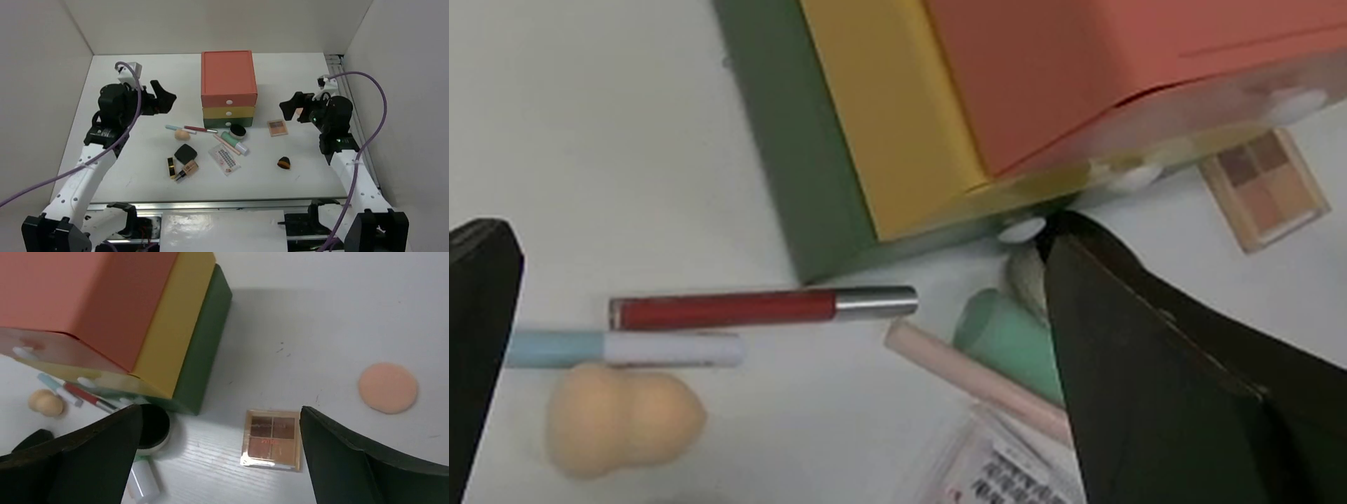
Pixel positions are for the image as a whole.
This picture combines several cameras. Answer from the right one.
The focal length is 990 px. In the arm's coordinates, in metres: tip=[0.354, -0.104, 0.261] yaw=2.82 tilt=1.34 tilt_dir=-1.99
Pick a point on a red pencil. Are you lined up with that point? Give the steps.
Red pencil: at (761, 309)
Going straight down, the gripper lands at: (547, 439)
Offset right in the picture ~ 0.080 m
Offset up in the picture ~ 0.057 m
Picture right, in the arm's axes = (cos(yaw), sin(yaw)) = (cos(2.82), sin(2.82)) = (-0.949, 0.316)
Picture up, in the arm's axes = (-sin(yaw), cos(yaw)) = (-0.316, -0.949)
Move = offset right * picture right + offset up * picture up = 0.080 * (-0.949, 0.316) + 0.057 * (-0.316, -0.949) = (-0.094, -0.029) m
Goal = tip + move = (0.354, -0.104) + (-0.094, -0.029) = (0.260, -0.133) m
Distance to move = sqrt((-0.094)**2 + (-0.029)**2) = 0.098 m
Lined up (within 0.02 m)? 0.098 >= 0.02, so no
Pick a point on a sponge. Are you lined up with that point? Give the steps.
Sponge: at (618, 417)
Going straight down, the gripper lands at: (547, 439)
Offset right in the picture ~ 0.021 m
Offset up in the picture ~ 0.007 m
Picture right, in the arm's axes = (cos(yaw), sin(yaw)) = (cos(2.82), sin(2.82)) = (-0.949, 0.316)
Picture up, in the arm's axes = (-sin(yaw), cos(yaw)) = (-0.316, -0.949)
Move = offset right * picture right + offset up * picture up = 0.021 * (-0.949, 0.316) + 0.007 * (-0.316, -0.949) = (-0.022, 0.000) m
Goal = tip + move = (0.354, -0.104) + (-0.022, 0.000) = (0.332, -0.104) m
Distance to move = sqrt((-0.022)**2 + 0.000**2) = 0.022 m
Lined up (within 0.02 m)? 0.022 >= 0.02, so no
